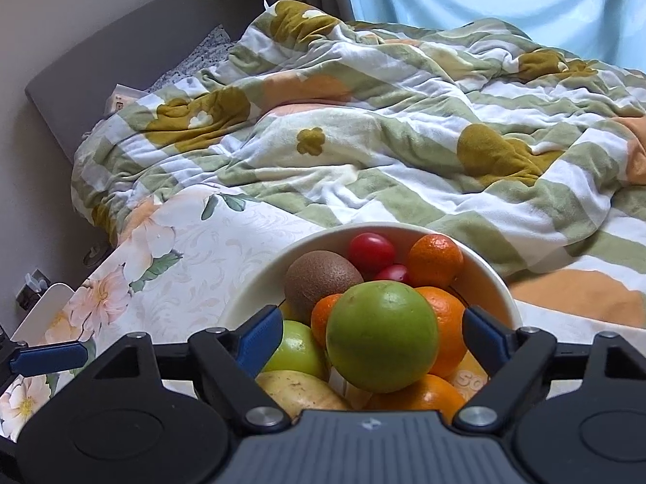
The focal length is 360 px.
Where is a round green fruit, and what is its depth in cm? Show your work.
Pixel: (382, 326)
Edges: (326, 336), (438, 336)
Span in pixels = 438 - 326 = 112 px
Physical span ≈ 4.5 cm
Distance = focal length * physical span / span in pixels = 360 * 4.5 / 112 = 14.5 cm
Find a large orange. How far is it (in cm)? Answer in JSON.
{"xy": [447, 309], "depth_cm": 19.4}
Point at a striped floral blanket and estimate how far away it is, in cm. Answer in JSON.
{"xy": [601, 186], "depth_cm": 49.4}
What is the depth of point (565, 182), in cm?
46.7
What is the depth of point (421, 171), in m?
0.636
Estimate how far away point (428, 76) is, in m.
0.782
